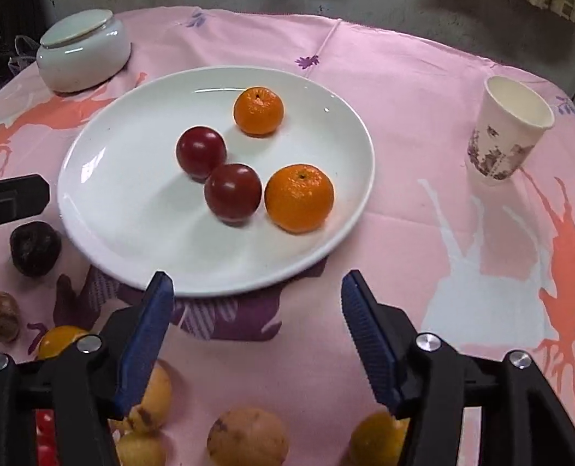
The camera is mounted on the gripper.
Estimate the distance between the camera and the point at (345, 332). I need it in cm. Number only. 20.2
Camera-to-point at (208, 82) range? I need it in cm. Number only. 31.6
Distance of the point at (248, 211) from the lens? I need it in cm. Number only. 22.3
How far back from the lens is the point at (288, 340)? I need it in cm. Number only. 19.8
